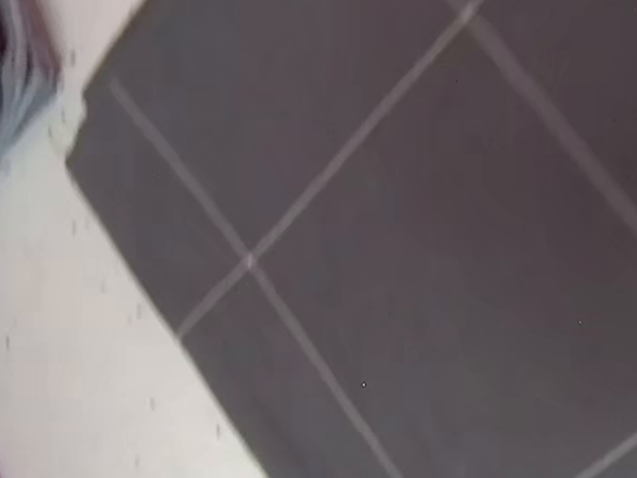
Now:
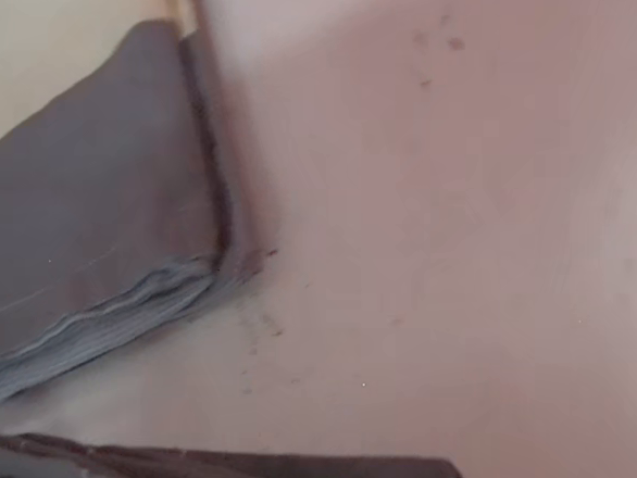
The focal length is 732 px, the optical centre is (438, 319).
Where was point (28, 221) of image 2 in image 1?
out of view
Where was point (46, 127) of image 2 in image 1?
out of view
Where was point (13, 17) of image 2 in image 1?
out of view
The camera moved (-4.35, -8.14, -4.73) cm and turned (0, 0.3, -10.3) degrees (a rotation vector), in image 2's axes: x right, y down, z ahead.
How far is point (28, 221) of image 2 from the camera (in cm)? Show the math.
Same point in image 1: out of view, so can't triangulate
Depth by eye ~ 33.6 cm
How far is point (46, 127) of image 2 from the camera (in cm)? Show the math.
Same point in image 1: out of view, so can't triangulate
Depth by eye ~ 33.5 cm
